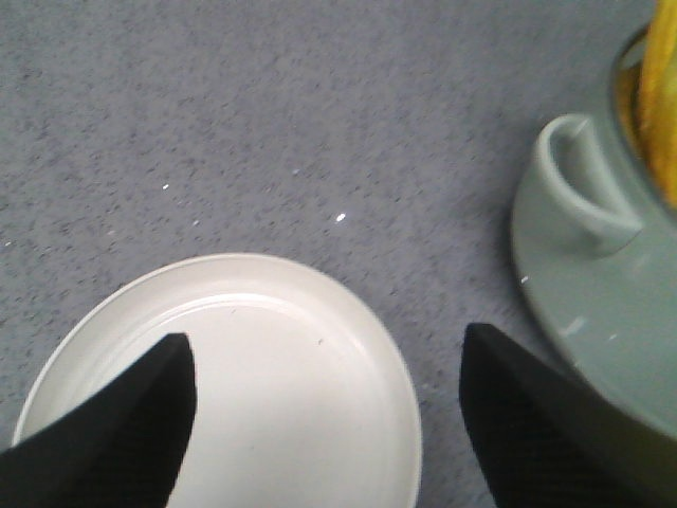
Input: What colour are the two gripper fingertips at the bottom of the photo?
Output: Black
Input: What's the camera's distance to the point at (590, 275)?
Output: The point at (590, 275) sits about 27.0 cm away.
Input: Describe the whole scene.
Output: A round, pale plate sits empty on a dark grey speckled surface, with two dark gripper fingers reaching in from the bottom edge. At the right is part of a pale grey-green container with a handle-like protrusion, and something yellow-orange shows at its top.
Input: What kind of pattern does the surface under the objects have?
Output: It is speckled with small pale flecks.
